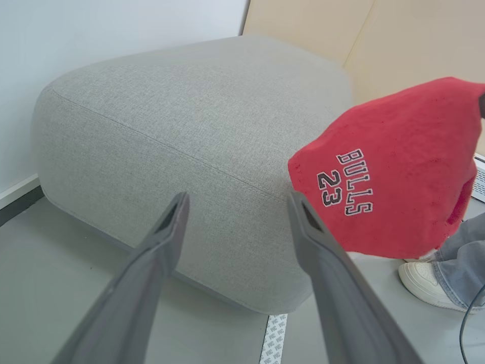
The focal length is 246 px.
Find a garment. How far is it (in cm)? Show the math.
Location: (392, 166)
Edge pixels: (366, 254), (396, 93)
Apparent size = sqrt((396 - 366)^2 + (254 - 93)^2) = 164 px
Actual size: about 15.2 cm
Distance from the camera = focal length * actual size / apparent size = 246 * 15.2 / 164 = 22.8 cm
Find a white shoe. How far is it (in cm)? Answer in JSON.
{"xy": [427, 282], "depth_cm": 65.2}
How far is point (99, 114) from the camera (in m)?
0.366
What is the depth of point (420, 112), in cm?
20.1
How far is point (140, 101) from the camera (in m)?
0.383
